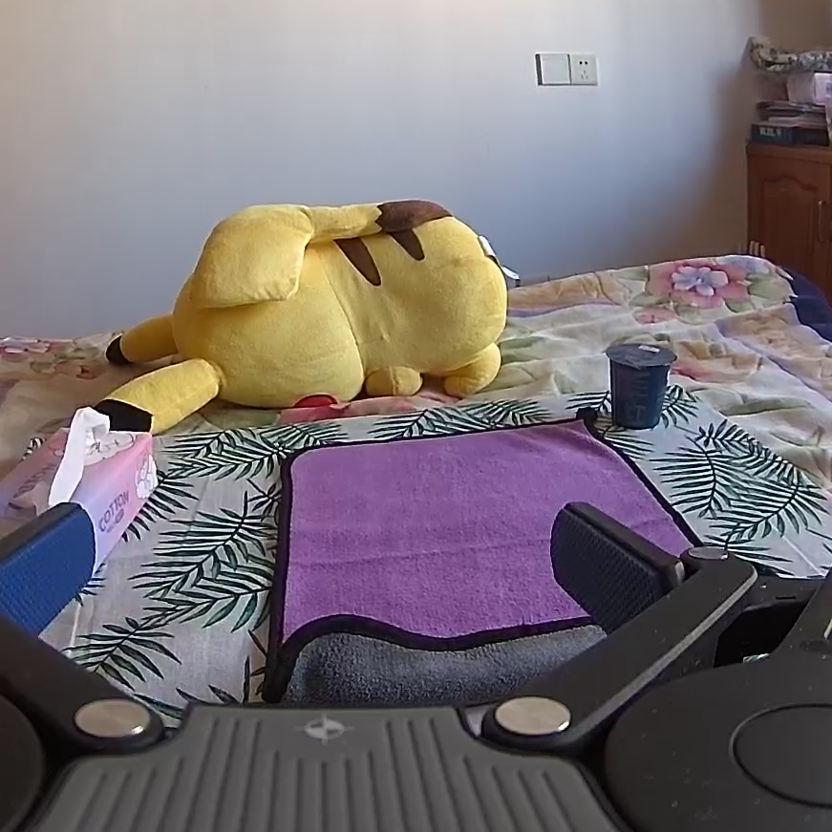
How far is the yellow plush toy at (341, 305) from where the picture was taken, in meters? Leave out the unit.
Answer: 0.790
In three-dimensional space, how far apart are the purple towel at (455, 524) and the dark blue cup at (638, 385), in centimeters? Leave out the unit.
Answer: 24.4
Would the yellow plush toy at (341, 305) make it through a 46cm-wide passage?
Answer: yes
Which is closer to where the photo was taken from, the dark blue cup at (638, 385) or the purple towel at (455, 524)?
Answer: purple towel
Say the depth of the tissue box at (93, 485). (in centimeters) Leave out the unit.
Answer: 47.7
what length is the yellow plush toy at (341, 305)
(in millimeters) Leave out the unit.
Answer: 380
